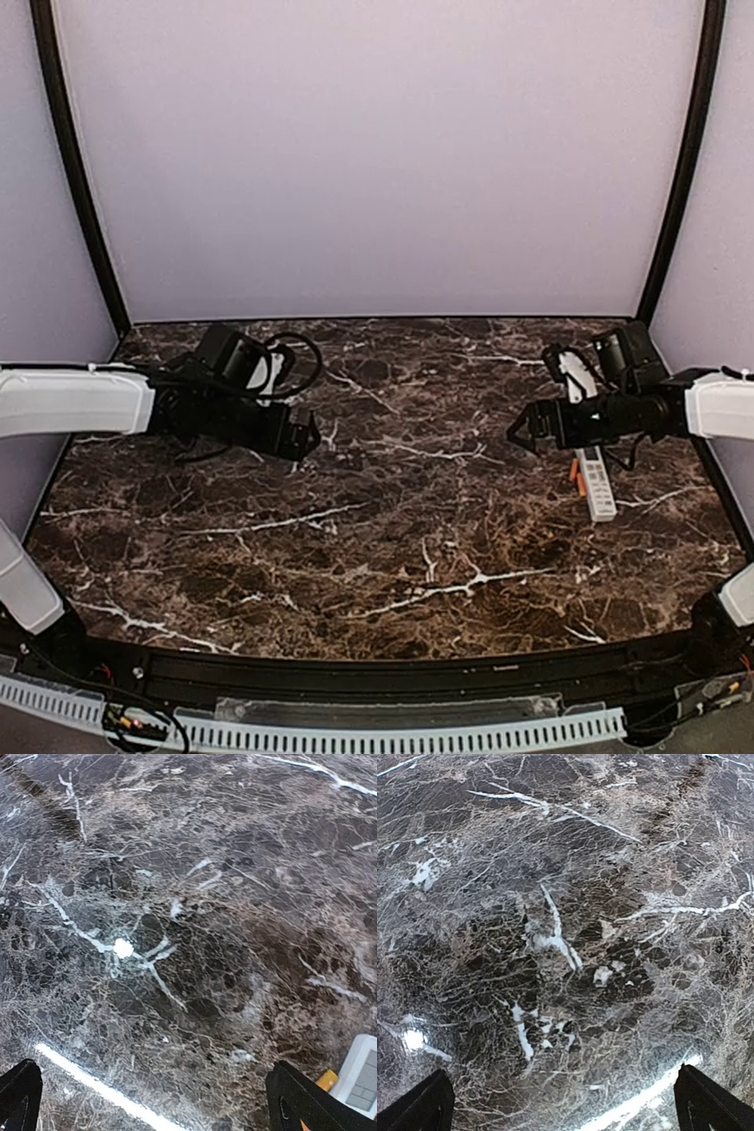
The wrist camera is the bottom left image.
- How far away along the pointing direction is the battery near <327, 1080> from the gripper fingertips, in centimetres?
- approx. 2.2 cm
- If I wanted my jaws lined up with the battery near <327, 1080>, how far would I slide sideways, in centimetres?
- 11.2 cm right
